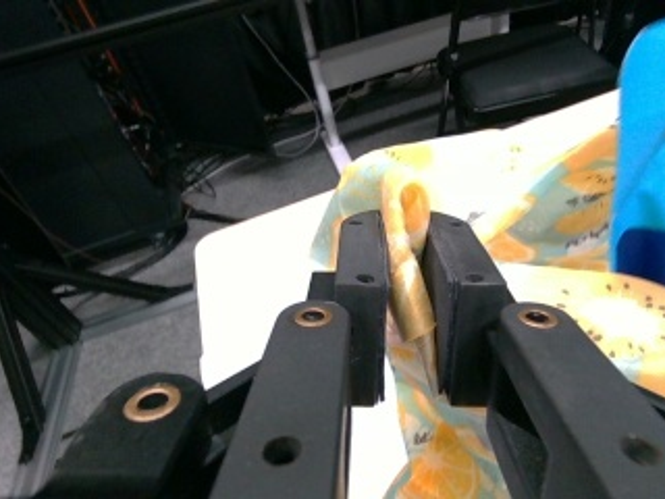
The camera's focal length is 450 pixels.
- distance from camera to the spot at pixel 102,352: 1.33 m
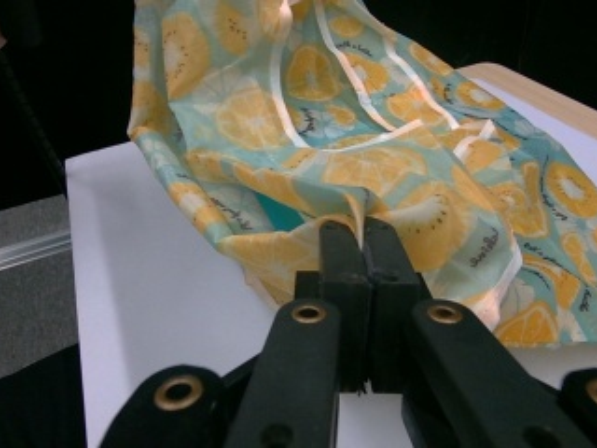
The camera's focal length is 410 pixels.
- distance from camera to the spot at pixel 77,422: 0.33 m
